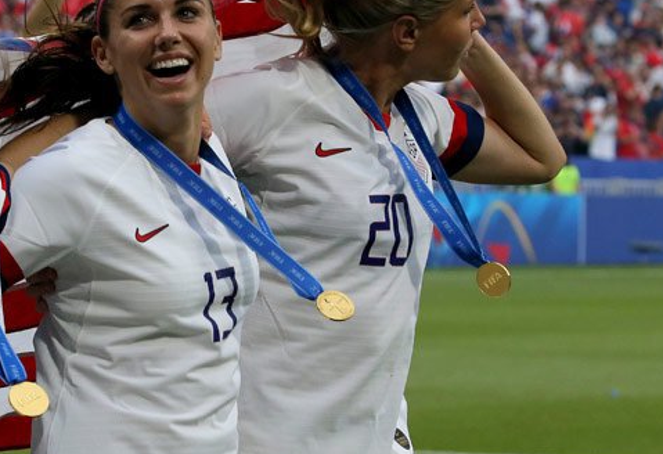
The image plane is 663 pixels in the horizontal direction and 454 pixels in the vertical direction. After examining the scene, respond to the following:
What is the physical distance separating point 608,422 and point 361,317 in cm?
1864

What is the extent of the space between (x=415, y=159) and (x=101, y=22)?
1.51 m

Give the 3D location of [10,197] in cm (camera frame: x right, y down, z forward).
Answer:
(-62, -6, 871)

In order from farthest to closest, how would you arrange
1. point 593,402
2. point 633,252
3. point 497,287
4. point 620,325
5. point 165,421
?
point 633,252
point 620,325
point 593,402
point 497,287
point 165,421

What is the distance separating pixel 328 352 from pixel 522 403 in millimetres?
20458

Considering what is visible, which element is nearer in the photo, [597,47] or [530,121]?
[530,121]

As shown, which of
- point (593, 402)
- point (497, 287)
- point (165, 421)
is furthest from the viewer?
point (593, 402)

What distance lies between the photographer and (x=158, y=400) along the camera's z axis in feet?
28.0

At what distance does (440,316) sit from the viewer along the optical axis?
44.2m

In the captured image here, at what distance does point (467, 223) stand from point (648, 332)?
3128 centimetres

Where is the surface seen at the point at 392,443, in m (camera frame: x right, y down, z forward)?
(0.13, 0.47, 9.90)

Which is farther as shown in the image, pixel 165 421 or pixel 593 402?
pixel 593 402

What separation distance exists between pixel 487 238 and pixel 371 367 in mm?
52107

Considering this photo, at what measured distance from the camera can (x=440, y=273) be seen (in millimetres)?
59568

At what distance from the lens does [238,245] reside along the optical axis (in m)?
8.90

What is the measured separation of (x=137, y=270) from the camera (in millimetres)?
8586

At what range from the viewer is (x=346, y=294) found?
9.71m

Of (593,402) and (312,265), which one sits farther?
(593,402)

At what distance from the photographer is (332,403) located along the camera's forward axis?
9673 mm

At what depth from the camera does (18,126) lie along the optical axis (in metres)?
9.50

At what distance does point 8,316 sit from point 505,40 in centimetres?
6549

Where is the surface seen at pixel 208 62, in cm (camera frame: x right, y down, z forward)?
(-24, -32, 878)

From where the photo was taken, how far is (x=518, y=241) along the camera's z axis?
206 ft
